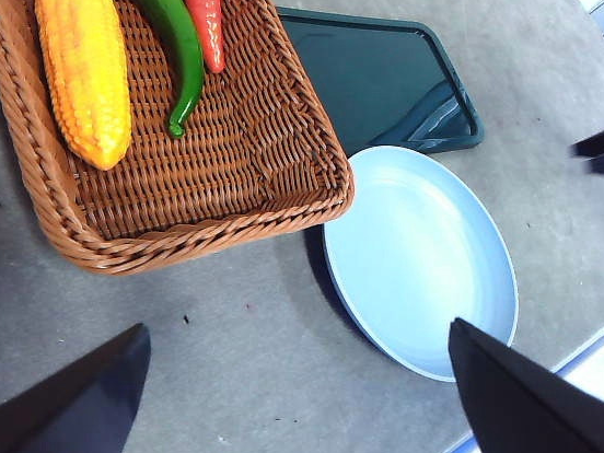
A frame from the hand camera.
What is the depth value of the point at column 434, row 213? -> 46.6 centimetres, roughly.
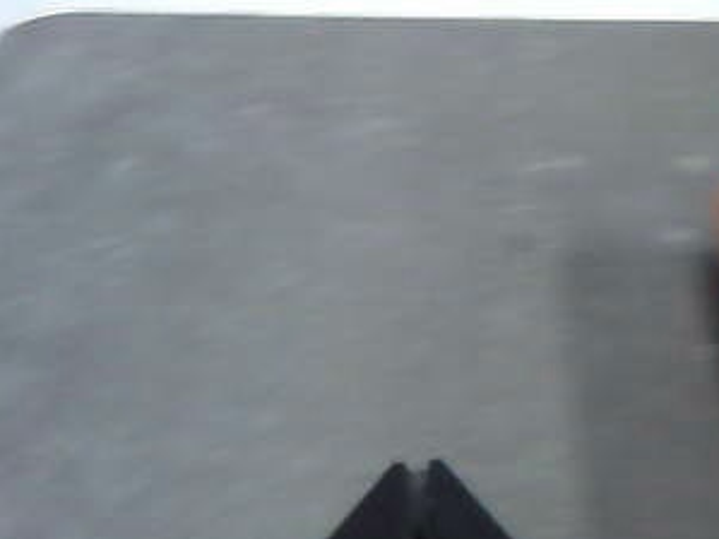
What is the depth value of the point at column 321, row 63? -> 70.5 centimetres, roughly.
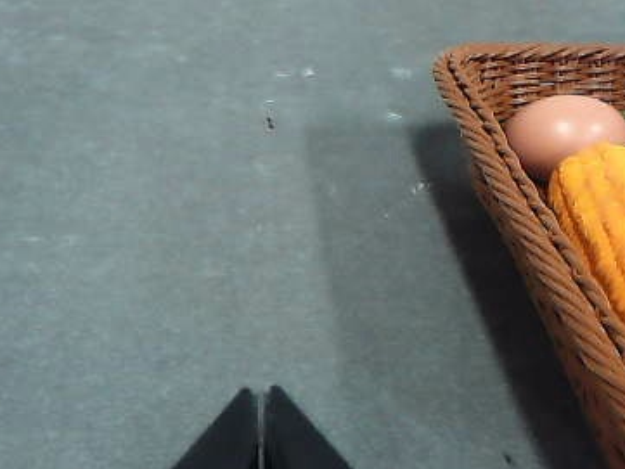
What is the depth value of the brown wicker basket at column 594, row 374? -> 22.6 centimetres, roughly.
